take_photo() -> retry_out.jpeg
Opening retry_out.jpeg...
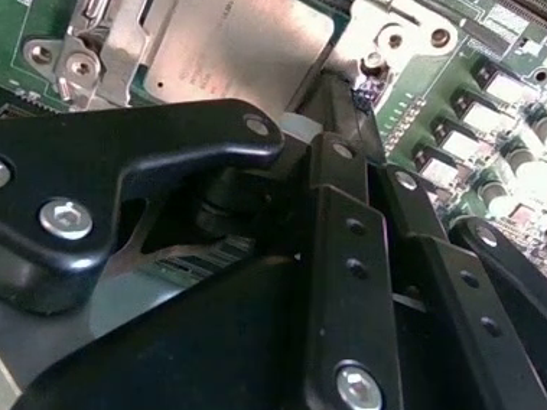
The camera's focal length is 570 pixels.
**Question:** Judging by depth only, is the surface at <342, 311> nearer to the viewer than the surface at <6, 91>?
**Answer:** yes

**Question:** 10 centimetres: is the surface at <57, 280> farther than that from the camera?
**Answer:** no

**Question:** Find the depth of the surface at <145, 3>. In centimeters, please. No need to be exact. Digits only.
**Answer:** 14

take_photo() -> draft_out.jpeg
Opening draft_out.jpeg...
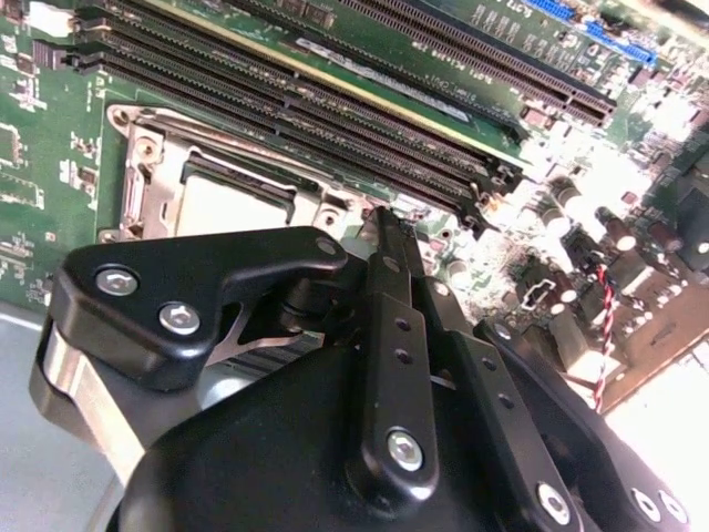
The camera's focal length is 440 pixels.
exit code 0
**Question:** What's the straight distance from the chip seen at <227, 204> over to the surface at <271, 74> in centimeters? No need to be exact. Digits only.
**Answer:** 5

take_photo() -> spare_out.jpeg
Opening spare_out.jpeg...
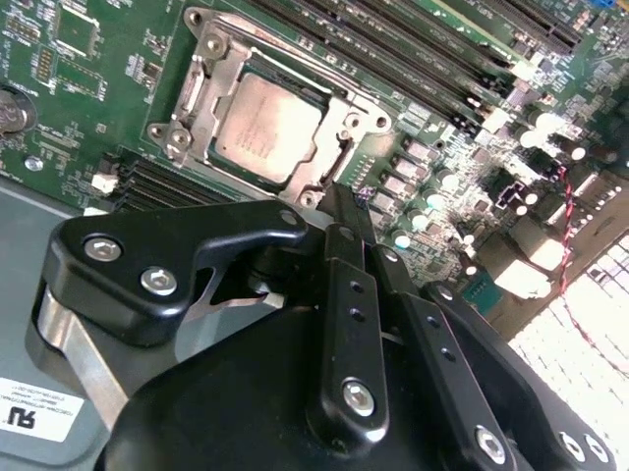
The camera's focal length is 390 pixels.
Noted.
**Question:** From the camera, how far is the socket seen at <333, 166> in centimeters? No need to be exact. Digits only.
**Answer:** 20

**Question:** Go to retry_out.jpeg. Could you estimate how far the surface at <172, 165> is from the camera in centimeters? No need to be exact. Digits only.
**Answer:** 10

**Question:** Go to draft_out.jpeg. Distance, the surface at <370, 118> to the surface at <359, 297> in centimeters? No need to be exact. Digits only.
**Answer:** 7

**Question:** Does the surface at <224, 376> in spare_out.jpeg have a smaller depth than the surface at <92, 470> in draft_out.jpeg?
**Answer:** yes

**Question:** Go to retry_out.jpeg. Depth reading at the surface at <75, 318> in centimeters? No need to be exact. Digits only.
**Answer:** 7

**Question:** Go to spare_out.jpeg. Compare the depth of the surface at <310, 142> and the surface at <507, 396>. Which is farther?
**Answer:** surface at <310, 142>

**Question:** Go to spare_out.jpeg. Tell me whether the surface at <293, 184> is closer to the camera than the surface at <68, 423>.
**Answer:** no

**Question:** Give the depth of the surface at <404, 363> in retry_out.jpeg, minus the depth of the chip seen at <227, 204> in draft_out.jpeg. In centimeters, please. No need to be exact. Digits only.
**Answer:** -8

